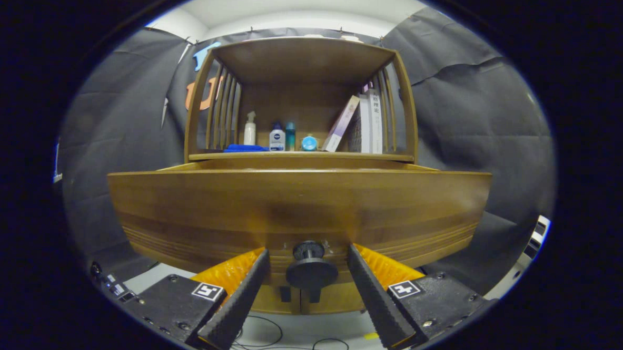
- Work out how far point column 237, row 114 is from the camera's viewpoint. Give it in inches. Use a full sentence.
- The distance between the lens and point column 237, row 114 is 23.7 in.
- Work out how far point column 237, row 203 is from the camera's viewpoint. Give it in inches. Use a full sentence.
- The distance between the lens and point column 237, row 203 is 4.8 in.
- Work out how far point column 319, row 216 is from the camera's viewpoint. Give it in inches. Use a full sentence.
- The distance between the lens and point column 319, row 216 is 5.1 in.
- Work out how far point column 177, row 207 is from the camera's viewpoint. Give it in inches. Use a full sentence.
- The distance between the lens and point column 177, row 207 is 4.7 in.
